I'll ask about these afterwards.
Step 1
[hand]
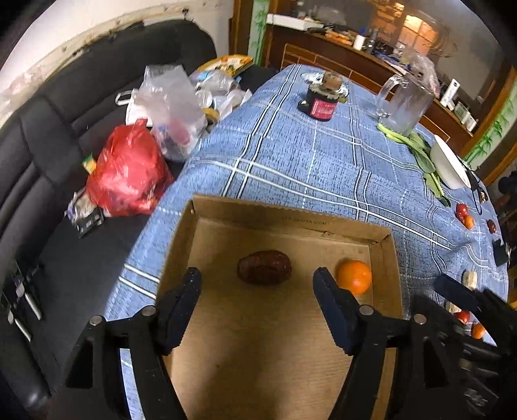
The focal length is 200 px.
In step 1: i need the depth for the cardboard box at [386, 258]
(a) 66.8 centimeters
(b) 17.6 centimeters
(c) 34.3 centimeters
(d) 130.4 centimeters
b
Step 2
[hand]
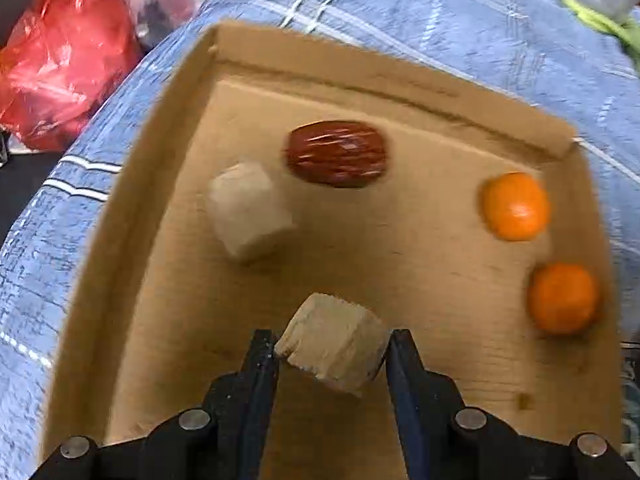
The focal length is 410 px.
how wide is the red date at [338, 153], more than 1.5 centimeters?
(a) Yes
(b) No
a
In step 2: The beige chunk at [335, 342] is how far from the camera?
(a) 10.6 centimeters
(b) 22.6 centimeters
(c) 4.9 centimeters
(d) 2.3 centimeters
a
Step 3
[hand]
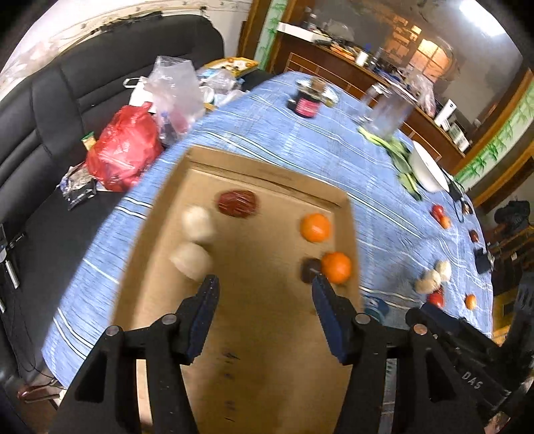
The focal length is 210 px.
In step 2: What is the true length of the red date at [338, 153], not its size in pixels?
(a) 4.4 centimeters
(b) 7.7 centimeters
a
